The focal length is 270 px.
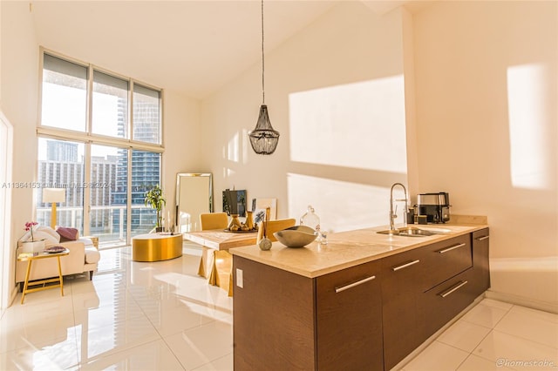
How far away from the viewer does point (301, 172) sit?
480 centimetres

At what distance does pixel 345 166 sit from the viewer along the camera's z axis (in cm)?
407

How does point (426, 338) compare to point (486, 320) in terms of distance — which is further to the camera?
point (486, 320)

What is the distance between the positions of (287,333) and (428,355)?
4.25ft

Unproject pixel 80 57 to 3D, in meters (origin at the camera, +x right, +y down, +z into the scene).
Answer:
(-4.12, -2.67, 5.54)

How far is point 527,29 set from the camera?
2.73 meters

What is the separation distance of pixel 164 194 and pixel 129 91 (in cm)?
269

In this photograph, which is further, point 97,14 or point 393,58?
point 97,14

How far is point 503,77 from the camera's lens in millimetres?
2861

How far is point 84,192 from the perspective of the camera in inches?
230

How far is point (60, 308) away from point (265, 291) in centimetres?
286

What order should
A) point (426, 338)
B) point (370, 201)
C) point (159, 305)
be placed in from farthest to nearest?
point (370, 201) → point (159, 305) → point (426, 338)

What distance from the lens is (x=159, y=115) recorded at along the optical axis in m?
7.23

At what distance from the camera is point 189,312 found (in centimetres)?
284

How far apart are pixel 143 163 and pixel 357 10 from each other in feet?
19.2

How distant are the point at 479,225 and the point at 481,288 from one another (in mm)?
672

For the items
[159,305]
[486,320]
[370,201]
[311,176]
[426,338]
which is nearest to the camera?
[426,338]

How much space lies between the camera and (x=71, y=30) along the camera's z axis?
15.4 feet

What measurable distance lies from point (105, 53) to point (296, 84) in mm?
3979

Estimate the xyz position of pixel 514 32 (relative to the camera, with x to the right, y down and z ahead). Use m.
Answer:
(2.48, -1.61, 2.80)

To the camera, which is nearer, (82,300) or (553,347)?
(553,347)

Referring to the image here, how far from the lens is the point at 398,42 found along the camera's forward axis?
3439mm

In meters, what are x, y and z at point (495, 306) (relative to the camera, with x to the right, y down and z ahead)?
(2.26, 1.26, 2.79)
